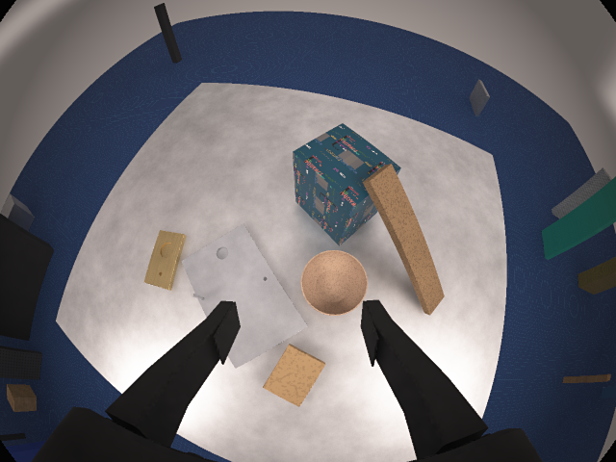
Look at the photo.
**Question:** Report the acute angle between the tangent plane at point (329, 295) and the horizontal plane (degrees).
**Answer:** Approximately 0 degrees.

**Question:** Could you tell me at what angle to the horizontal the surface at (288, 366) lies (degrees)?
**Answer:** Approximately 0 degrees.

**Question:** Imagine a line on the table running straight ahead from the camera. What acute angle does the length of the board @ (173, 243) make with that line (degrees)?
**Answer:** Approximately 6 degrees.

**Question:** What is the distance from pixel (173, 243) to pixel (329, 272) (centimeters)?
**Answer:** Approximately 25.6 cm.

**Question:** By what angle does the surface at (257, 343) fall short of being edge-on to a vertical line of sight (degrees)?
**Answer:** Approximately 90 degrees.

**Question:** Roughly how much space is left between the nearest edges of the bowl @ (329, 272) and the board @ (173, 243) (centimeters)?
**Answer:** Approximately 20.4 cm.

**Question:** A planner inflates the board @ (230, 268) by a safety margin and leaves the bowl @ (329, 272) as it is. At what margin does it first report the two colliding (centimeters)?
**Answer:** Approximately 2.1 cm.

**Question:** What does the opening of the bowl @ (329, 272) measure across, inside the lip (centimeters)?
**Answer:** Approximately 8.5 cm.

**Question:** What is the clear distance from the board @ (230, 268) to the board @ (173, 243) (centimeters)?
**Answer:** Approximately 1.0 cm.

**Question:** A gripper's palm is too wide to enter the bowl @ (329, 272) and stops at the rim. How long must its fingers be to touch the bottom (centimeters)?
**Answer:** Approximately 3.1 cm.

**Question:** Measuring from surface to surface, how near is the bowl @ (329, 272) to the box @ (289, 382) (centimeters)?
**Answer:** Approximately 5.7 cm.

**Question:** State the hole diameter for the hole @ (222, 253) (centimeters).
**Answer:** Approximately 2.0 cm.

